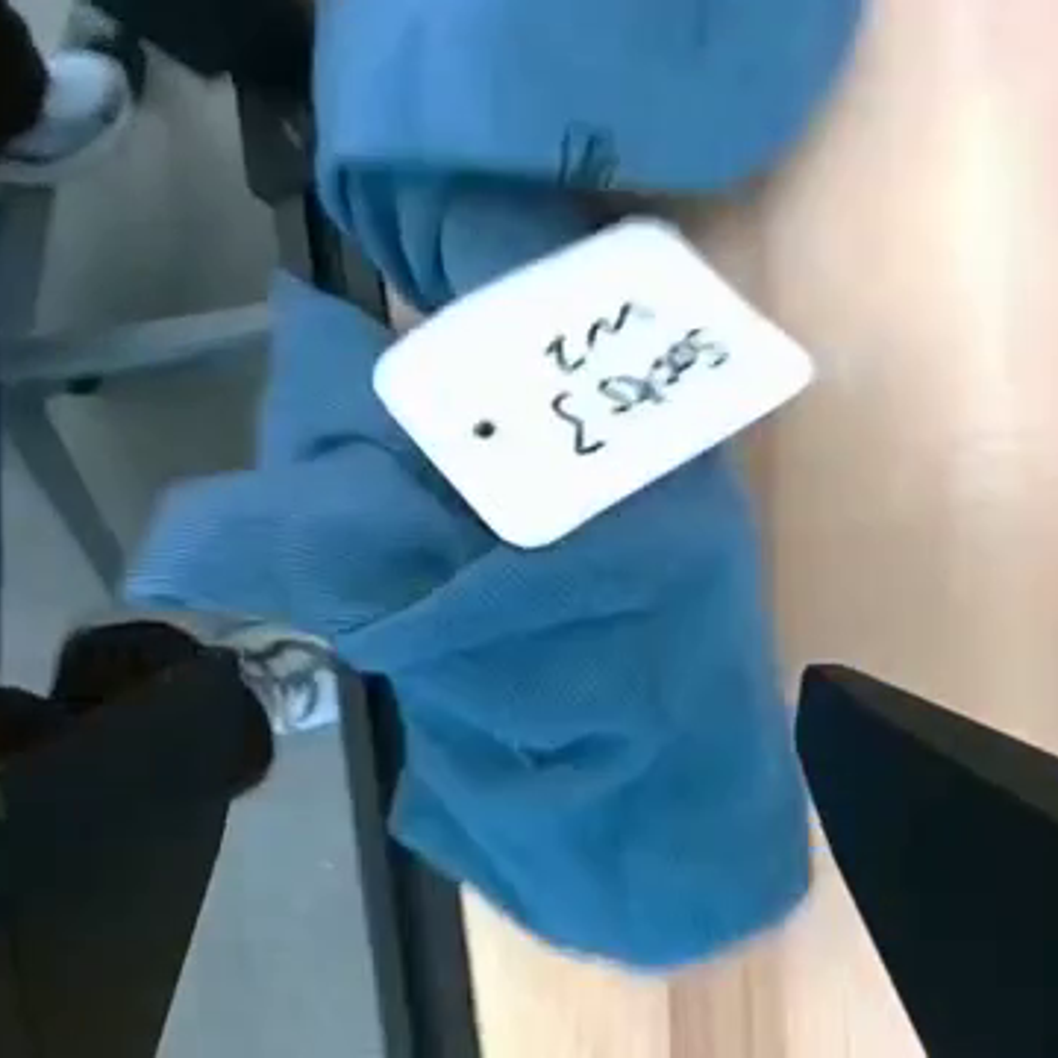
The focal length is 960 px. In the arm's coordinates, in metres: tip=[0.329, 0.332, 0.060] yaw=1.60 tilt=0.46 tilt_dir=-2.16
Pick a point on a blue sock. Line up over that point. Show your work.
Blue sock: pixel (580, 677)
Going straight down, the gripper lands at: (548, 678)
Offset right in the image ~ 0.004 m
Offset up in the image ~ 0.000 m
Image right, in the arm's axes = (cos(yaw), sin(yaw)) = (cos(1.60), sin(1.60)) = (-0.029, 1.000)
Image up, in the arm's axes = (-sin(yaw), cos(yaw)) = (-1.000, -0.029)
Move = offset right * image right + offset up * image up = 0.004 * (-0.029, 1.000) + 0.000 * (-1.000, -0.029) = (0.000, 0.004) m
New position = tip + move = (0.329, 0.332) + (0.000, 0.004) = (0.329, 0.336) m
Length of the move = sqrt(0.000**2 + 0.004**2) = 0.004 m
Lined up already (within 0.02 m)? 0.004 < 0.02, so yes
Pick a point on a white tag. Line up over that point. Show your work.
White tag: pixel (595, 383)
Going straight down, the gripper lands at: (548, 678)
Offset right in the image ~ 0.004 m
Offset up in the image ~ 0.036 m
Image right, in the arm's axes = (cos(yaw), sin(yaw)) = (cos(1.60), sin(1.60)) = (-0.029, 1.000)
Image up, in the arm's axes = (-sin(yaw), cos(yaw)) = (-1.000, -0.029)
Move = offset right * image right + offset up * image up = 0.004 * (-0.029, 1.000) + 0.036 * (-1.000, -0.029) = (-0.036, 0.003) m
New position = tip + move = (0.329, 0.332) + (-0.036, 0.003) = (0.293, 0.335) m
Length of the move = sqrt((-0.036)**2 + 0.003**2) = 0.036 m
Lined up already (within 0.02 m)? 0.036 >= 0.02, so no
